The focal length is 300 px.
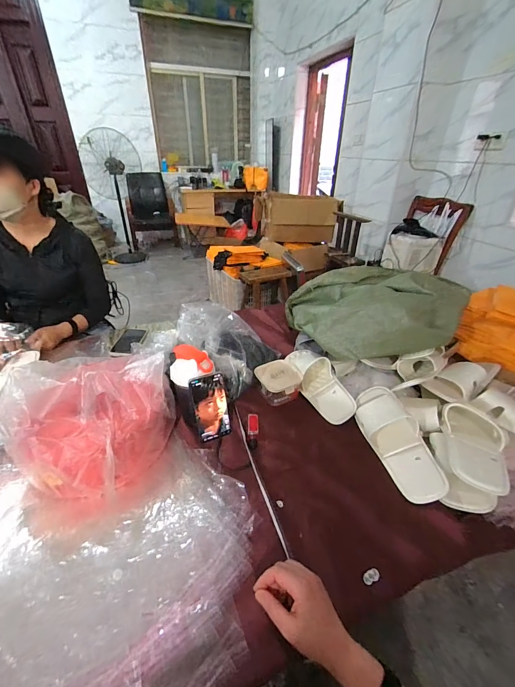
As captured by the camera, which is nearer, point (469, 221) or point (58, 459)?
point (58, 459)

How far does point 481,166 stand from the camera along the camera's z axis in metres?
2.04

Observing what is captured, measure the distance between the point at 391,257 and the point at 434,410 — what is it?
2.08m

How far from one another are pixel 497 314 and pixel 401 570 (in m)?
0.84

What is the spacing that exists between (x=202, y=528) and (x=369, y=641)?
0.29m

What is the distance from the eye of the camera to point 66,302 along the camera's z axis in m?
1.19

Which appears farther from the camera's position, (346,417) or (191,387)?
(346,417)

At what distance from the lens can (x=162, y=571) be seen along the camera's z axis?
451mm

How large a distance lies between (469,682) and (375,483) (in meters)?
0.87

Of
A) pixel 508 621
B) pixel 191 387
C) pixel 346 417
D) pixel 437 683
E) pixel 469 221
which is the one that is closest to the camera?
pixel 191 387

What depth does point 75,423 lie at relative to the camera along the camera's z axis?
0.57 m

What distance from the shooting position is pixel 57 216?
1.08m

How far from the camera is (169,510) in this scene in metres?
0.52

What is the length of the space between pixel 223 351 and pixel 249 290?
5.716ft

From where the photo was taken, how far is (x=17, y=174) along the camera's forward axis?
0.91m

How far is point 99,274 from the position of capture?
1247mm

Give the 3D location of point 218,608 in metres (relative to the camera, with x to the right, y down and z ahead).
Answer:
(-0.055, 0.378, 0.428)

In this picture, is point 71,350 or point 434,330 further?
point 71,350

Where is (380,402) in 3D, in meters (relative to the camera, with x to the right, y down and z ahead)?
(0.290, 0.140, 0.710)

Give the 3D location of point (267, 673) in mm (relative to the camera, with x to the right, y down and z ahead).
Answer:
(14, 453, 413)

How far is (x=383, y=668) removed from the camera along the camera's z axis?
14.75 inches

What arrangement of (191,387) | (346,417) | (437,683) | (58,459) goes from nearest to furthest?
(58,459) → (191,387) → (346,417) → (437,683)

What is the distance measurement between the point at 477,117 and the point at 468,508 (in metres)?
2.51
